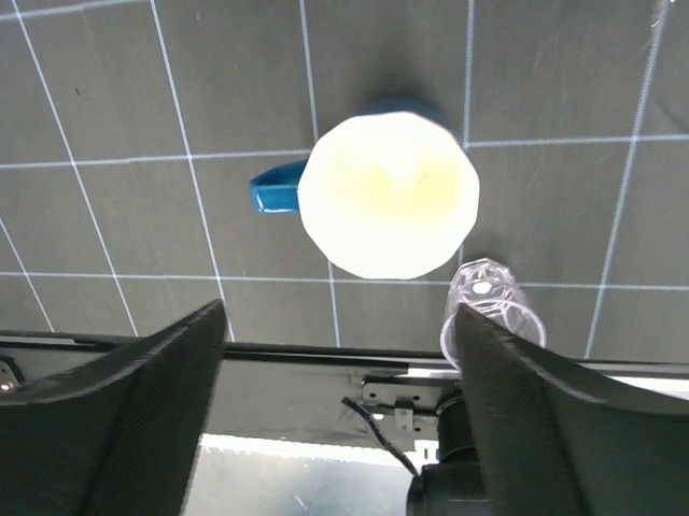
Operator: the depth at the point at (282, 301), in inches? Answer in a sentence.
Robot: Along the camera's viewing axis, the point at (282, 301) is 14.8 in out.
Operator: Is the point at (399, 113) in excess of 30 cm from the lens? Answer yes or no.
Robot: No
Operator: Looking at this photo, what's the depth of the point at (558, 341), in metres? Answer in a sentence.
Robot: The point at (558, 341) appears at a camera distance of 0.342 m.
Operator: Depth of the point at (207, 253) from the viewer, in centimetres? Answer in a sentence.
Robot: Along the camera's viewing axis, the point at (207, 253) is 36.8 cm out.
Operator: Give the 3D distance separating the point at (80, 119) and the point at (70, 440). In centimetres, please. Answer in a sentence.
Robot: The 3D distance between the point at (80, 119) and the point at (70, 440) comes to 34.6 cm.
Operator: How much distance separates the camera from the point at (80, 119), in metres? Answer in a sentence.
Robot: The distance from the camera to the point at (80, 119) is 0.333 m.
